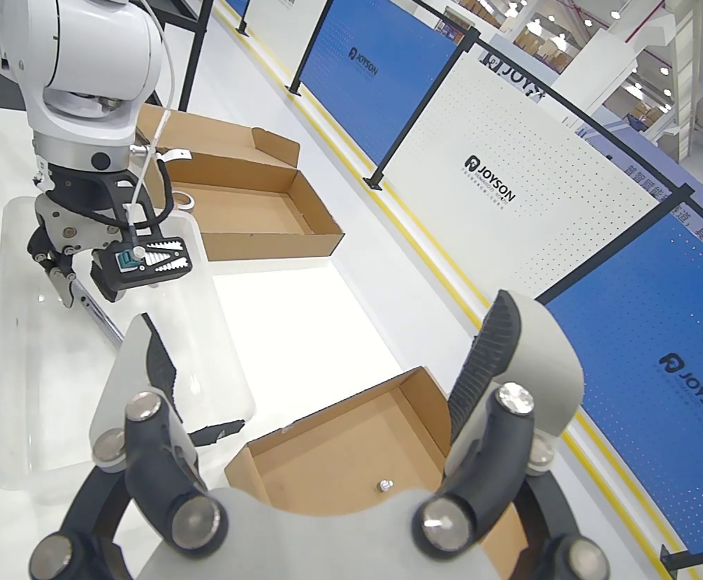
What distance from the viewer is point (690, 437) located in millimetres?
1508

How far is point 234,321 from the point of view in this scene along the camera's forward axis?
477mm

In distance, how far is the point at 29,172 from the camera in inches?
17.53

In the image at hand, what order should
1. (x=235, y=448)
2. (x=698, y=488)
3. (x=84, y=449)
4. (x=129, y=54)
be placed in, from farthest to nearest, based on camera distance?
(x=698, y=488) → (x=235, y=448) → (x=84, y=449) → (x=129, y=54)

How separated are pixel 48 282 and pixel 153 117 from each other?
47.1cm

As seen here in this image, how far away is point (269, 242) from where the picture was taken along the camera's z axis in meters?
0.582

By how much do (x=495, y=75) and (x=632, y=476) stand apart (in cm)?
225.2

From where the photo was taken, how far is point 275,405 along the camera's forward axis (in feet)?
1.414

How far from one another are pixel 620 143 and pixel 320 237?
72.68 inches

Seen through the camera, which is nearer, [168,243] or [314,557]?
[314,557]

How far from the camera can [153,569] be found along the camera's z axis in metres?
0.050

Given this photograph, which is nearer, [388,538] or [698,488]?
[388,538]

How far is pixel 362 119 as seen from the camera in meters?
2.412

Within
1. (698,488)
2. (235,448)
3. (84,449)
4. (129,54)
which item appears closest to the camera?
(129,54)

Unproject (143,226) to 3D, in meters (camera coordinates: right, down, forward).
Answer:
(-0.179, -0.052, 0.277)

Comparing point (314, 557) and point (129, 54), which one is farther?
point (129, 54)

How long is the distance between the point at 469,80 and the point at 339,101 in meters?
0.977

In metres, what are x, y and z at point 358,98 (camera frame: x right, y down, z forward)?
(0.043, -1.375, 2.399)

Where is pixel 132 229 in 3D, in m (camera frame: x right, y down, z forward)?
(-0.182, -0.047, 0.266)

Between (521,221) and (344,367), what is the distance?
1.726 metres

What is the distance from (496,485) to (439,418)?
47.7 cm

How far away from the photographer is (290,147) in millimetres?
755

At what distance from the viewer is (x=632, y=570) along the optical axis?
58.49 inches
